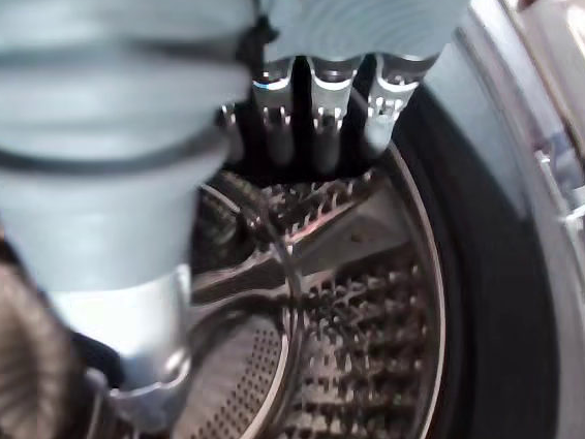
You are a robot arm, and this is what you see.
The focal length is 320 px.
> what is distance of the point at [109, 340] to the camera
Options: 14.2 cm | 7.4 cm
7.4 cm
> Find which of the point at [117, 33] and the point at [285, 30] lies farther from the camera.
Options: the point at [285, 30] | the point at [117, 33]
the point at [285, 30]
> what is distance of the point at [151, 264] to the camera
Options: 1.1 cm | 2.0 cm | 3.7 cm | 6.6 cm
6.6 cm
> Tell me the distance between the camera and the point at [73, 256].
Options: 2.0 cm | 1.1 cm | 3.4 cm | 6.0 cm
6.0 cm
> depth of the point at [399, 39]
Options: 8.0 cm | 24.4 cm | 4.5 cm | 13.9 cm
8.0 cm
> Where along the depth axis is the point at [49, 294], counting from the camera?
Options: 6.7 cm | 12.0 cm | 21.3 cm
6.7 cm
